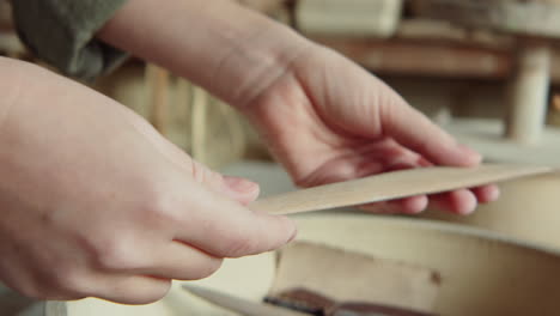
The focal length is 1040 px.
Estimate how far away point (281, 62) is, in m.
0.647
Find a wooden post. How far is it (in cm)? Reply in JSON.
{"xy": [529, 92], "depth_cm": 116.5}
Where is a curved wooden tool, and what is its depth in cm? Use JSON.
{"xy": [393, 186], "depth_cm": 50.5}
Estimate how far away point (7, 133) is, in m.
0.378
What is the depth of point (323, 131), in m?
0.661
